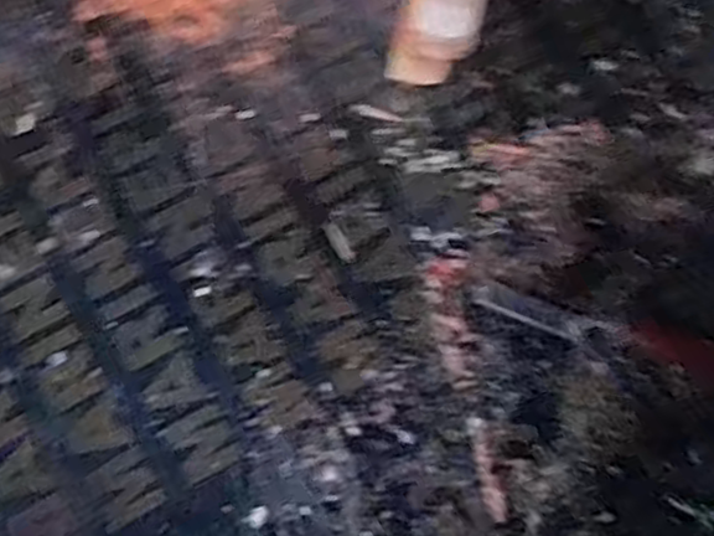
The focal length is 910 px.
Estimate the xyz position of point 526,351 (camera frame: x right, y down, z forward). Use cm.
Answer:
(9.0, 4.5, 50.1)

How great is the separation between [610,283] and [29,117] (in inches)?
13.58

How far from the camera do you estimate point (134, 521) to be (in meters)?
0.459

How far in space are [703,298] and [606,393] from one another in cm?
7.5

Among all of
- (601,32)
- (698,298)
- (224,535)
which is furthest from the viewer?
(601,32)

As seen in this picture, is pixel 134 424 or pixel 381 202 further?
pixel 381 202

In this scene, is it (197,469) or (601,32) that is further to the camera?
(601,32)

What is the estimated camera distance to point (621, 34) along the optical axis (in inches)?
22.24

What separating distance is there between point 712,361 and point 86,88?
0.382 metres

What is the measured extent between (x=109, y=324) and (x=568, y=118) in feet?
0.953

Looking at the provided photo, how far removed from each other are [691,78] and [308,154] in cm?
23.1

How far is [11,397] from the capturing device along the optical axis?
18.72 inches

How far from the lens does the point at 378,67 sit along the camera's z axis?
0.541 m

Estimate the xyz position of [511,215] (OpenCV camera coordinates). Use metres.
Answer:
(0.086, -0.030, 0.525)

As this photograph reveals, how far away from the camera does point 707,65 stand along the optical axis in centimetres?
56.1

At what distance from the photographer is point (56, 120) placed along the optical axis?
0.524 metres

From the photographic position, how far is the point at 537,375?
49.8 cm

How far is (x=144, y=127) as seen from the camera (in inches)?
20.77

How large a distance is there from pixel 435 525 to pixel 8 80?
35.2cm

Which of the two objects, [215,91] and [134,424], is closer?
[134,424]

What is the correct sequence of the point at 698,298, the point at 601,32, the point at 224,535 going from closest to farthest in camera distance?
the point at 224,535, the point at 698,298, the point at 601,32

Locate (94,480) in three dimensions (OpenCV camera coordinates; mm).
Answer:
(-136, 110, 464)

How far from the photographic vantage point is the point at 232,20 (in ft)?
1.813
